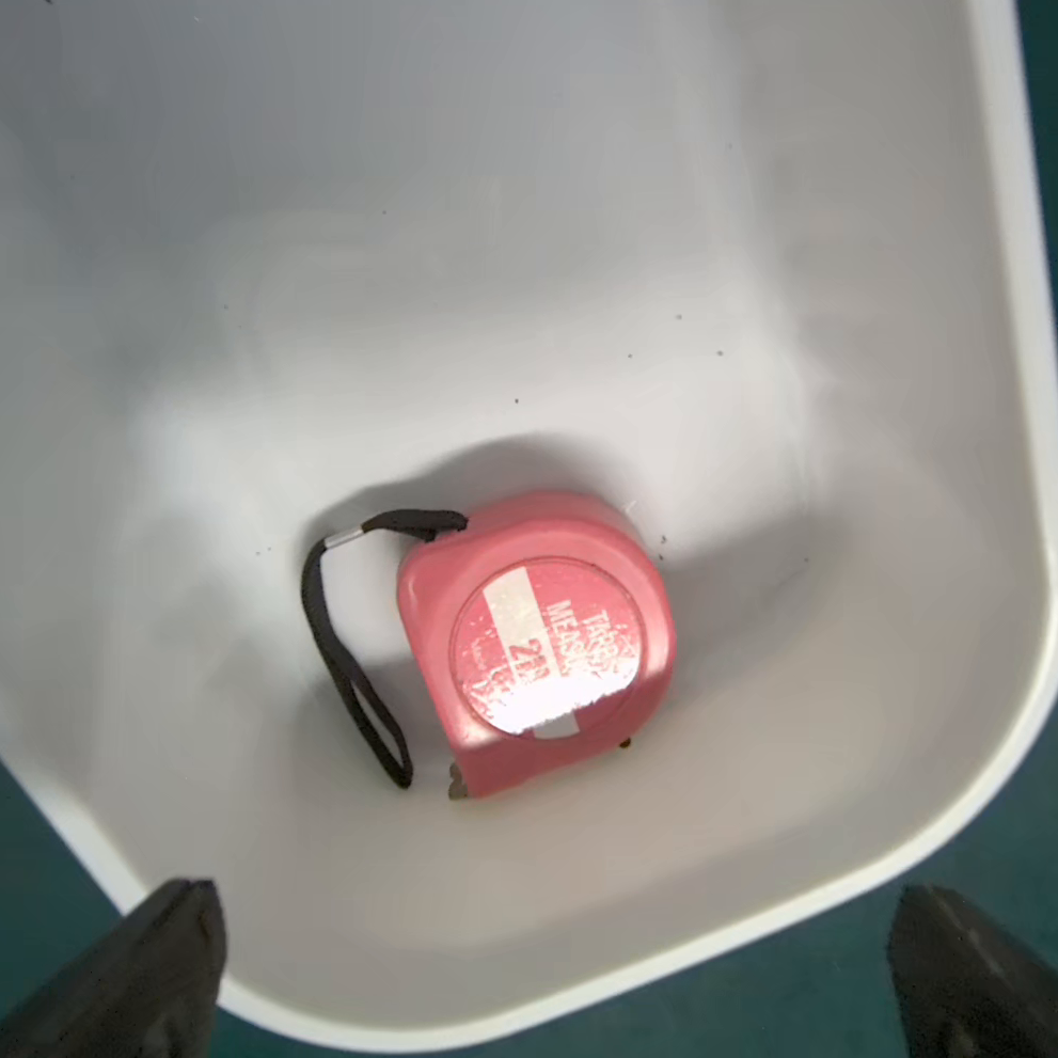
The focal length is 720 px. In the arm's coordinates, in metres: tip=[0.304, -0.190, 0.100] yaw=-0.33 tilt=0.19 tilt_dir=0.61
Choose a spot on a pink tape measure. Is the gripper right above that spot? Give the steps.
Pink tape measure: at (531, 585)
Spot straight below the gripper: (526, 673)
Offset right in the picture ~ 0.001 m
Offset up in the picture ~ 0.019 m
Picture right, in the arm's axes = (cos(yaw), sin(yaw)) = (cos(-0.33), sin(-0.33)) = (0.946, -0.324)
Picture up, in the arm's axes = (-sin(yaw), cos(yaw)) = (0.324, 0.946)
Move = offset right * picture right + offset up * picture up = 0.001 * (0.946, -0.324) + 0.019 * (0.324, 0.946) = (0.007, 0.018) m
New position = tip + move = (0.304, -0.190) + (0.007, 0.018) = (0.311, -0.172) m
Distance to move = sqrt(0.007**2 + 0.018**2) = 0.019 m
Lined up (within 0.02 m)? 0.019 < 0.02, so yes
